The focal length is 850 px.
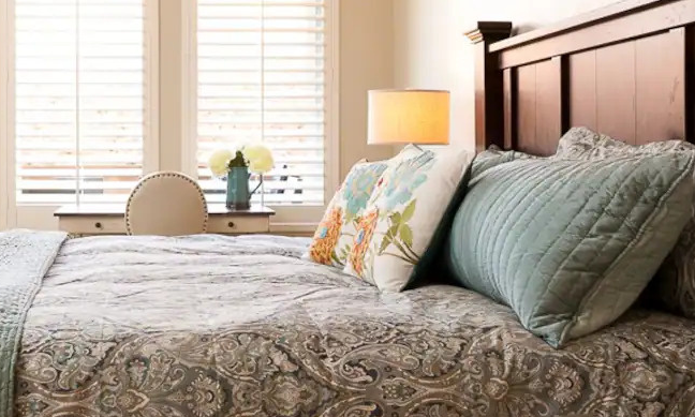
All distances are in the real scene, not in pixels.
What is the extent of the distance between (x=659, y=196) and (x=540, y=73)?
1.38 meters

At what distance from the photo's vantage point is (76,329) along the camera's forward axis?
1484 mm

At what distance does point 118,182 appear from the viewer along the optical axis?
181 inches

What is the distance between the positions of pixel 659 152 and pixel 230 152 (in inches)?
119

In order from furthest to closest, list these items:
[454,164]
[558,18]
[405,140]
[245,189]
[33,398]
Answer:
[245,189] > [405,140] > [558,18] > [454,164] > [33,398]

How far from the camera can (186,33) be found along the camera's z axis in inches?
184

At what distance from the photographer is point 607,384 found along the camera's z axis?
1.56 metres

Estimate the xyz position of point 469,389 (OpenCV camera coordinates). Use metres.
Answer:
(0.20, 0.31, 1.52)

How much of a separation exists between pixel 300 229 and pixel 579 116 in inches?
91.1

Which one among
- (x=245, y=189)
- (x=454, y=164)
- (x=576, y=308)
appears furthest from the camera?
(x=245, y=189)

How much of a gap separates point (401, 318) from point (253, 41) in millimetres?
3363

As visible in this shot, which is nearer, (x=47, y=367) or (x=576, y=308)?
(x=47, y=367)

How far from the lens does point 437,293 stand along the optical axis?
1.97 m

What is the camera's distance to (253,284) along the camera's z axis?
2092 millimetres

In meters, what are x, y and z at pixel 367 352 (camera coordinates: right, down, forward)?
(0.03, 0.25, 1.53)

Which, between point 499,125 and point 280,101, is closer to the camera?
point 499,125

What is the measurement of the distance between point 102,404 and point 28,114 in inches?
137

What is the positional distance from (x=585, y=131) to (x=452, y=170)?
45 centimetres

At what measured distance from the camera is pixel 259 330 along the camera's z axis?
1.54 meters

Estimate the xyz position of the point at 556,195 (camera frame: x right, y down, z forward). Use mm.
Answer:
(409, -27, 1821)

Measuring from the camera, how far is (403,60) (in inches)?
187

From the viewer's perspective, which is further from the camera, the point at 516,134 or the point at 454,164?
the point at 516,134

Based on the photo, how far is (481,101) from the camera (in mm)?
3427
